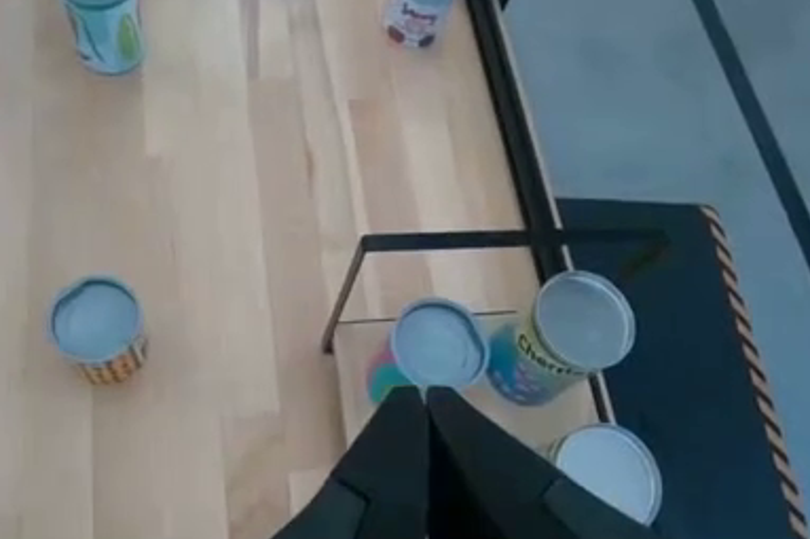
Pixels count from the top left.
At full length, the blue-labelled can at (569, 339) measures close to 4 in.
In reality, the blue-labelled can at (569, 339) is 2 in wide.
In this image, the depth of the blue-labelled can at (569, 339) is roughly 17 in.
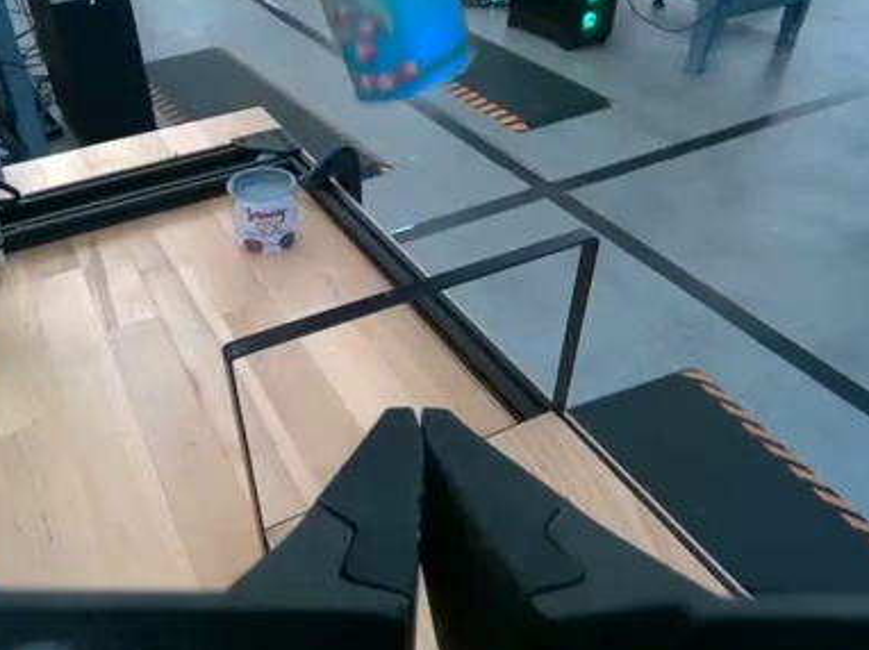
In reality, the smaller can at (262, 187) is 2 in wide.
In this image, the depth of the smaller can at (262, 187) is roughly 27 in.
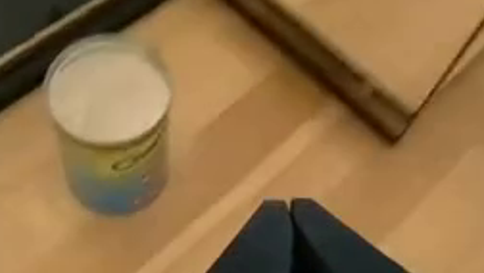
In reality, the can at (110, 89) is 2 in wide.
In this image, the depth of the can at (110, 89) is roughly 13 in.
